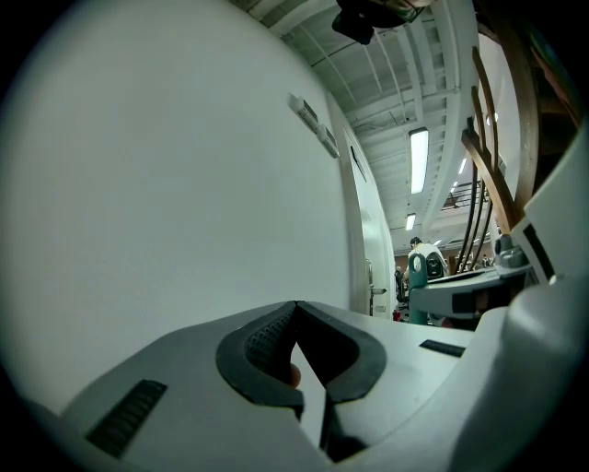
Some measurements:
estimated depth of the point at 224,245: 11.2 cm
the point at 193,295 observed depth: 8.6 cm
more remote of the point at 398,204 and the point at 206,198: The point at 398,204
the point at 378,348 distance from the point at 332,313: 3.8 cm
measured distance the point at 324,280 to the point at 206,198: 21.3 cm
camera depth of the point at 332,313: 8.2 cm
